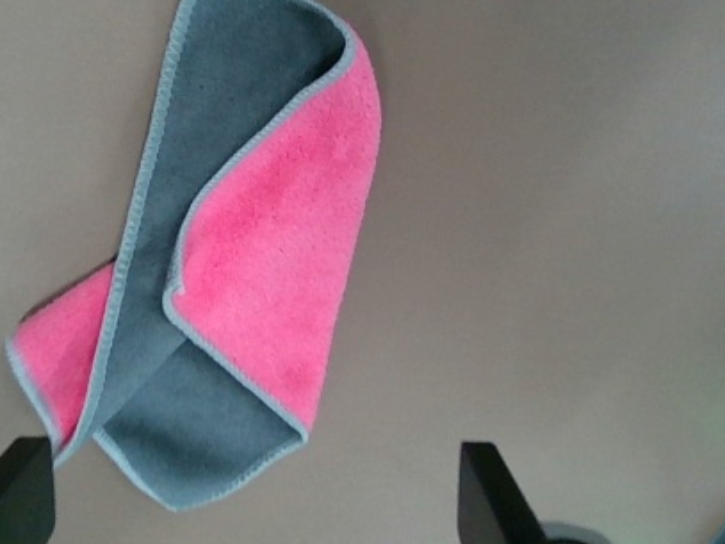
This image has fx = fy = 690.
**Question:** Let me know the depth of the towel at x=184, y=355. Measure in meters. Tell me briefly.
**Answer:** Depth: 0.342 m.

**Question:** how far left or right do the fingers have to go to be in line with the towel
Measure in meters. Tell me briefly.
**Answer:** Should be 0.049 m to the left.

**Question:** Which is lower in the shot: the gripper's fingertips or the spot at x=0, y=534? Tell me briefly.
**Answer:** In the shot, the spot at x=0, y=534 appears lower than the gripper's fingertips.

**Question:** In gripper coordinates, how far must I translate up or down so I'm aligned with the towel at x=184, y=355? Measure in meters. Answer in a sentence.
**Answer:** Move 0.035 m down.

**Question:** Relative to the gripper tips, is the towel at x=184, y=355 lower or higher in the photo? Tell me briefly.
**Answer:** In the photo, the towel at x=184, y=355 appears higher than the gripper tips.

